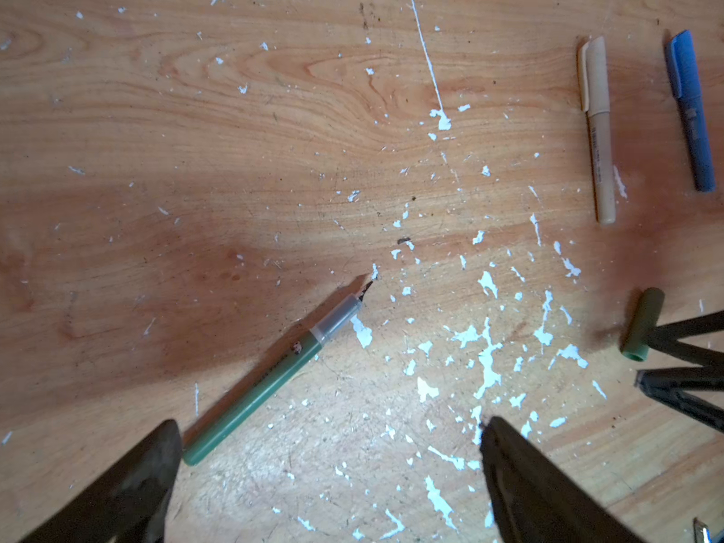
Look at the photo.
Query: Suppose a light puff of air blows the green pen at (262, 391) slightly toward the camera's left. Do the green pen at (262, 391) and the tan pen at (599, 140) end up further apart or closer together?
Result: Further apart.
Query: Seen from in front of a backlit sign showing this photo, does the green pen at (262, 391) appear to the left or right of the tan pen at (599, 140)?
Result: Left.
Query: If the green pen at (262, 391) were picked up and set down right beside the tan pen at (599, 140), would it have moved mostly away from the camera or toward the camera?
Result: Away from the camera.
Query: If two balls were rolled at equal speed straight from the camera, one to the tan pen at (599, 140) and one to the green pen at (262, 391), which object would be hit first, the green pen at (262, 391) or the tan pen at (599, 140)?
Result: The green pen.
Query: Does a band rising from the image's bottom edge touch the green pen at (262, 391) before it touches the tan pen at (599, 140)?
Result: Yes.
